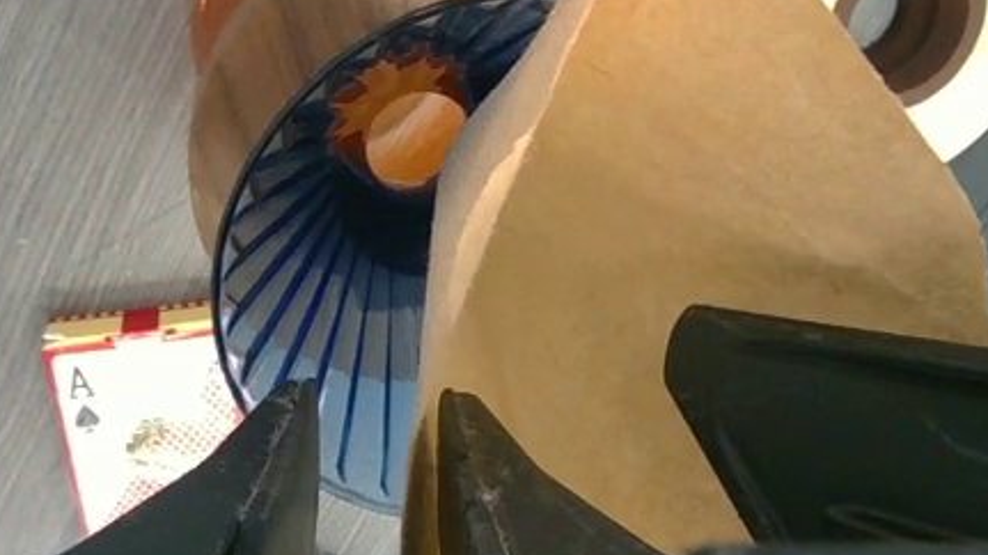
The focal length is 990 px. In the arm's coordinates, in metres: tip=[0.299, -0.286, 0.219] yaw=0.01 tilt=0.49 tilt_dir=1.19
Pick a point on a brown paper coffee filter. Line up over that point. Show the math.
Brown paper coffee filter: at (695, 163)
Where the gripper would land: (331, 280)
Gap right in the picture: about 0.048 m
Gap up in the picture: about 0.034 m
Picture right, in the arm's axes = (cos(yaw), sin(yaw)) = (cos(0.01), sin(0.01)) = (1.000, 0.010)
Picture up, in the arm's axes = (-sin(yaw), cos(yaw)) = (-0.010, 1.000)
Move = gap right * picture right + gap up * picture up = 0.048 * (1.000, 0.010) + 0.034 * (-0.010, 1.000) = (0.048, 0.034) m
Target = tip + move = (0.299, -0.286) + (0.048, 0.034) = (0.347, -0.252) m
Distance to move = sqrt(0.048^2 + 0.034^2) = 0.059 m
Lined up to begin with (within 0.02 m)? 0.059 >= 0.02, so no
